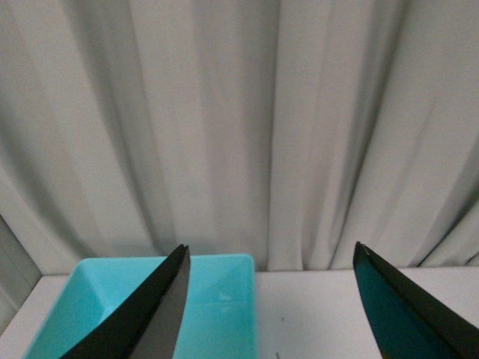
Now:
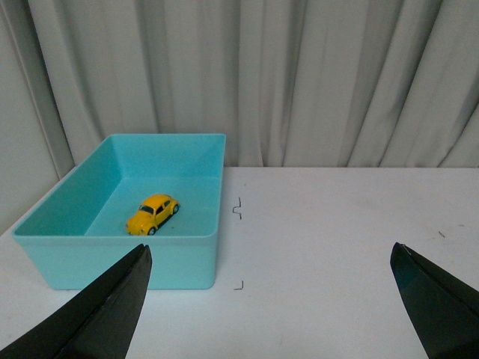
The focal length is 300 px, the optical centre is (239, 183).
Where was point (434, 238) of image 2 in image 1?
out of view
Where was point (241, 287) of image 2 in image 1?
out of view
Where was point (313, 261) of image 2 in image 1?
out of view
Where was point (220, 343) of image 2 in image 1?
out of view
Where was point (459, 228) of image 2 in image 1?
out of view
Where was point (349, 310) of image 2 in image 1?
out of view
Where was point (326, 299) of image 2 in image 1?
out of view
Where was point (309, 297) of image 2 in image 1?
out of view
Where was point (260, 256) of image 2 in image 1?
out of view
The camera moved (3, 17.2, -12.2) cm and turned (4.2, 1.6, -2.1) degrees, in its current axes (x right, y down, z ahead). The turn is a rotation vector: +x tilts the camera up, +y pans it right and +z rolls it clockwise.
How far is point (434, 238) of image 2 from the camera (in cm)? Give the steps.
Same point in image 1: out of view, so can't triangulate
Depth ≈ 49.7 cm
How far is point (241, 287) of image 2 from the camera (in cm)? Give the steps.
Same point in image 1: out of view, so can't triangulate
Depth ≈ 40.5 cm
